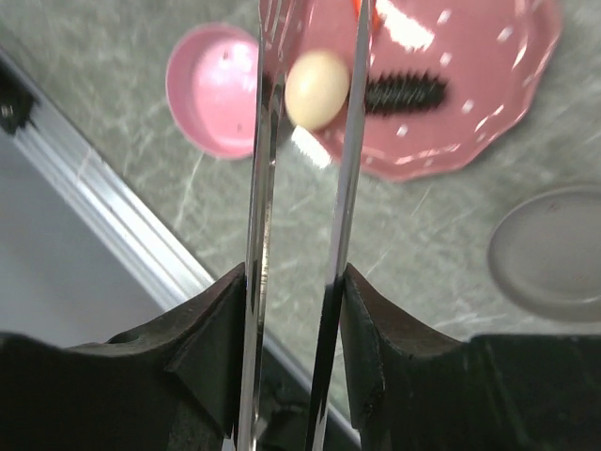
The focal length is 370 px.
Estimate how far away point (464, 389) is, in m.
0.036
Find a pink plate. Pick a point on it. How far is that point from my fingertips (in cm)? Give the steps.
Where the fingertips would meet: pixel (294, 269), depth ≈ 14.9 cm
Pink plate: pixel (211, 68), depth ≈ 33.8 cm
Forward = object depth - fingertip depth = 33.8 - 14.9 = 18.9 cm
Right of the fingertips ≈ -8.3 cm
Down from the fingertips ≈ -16.1 cm
Total distance = sqrt(forward^2 + right^2 + down^2) = sqrt(18.9^2 + (-8.3)^2 + (-16.1)^2) = 26.2 cm
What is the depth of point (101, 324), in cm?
51.1
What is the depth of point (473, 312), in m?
0.318
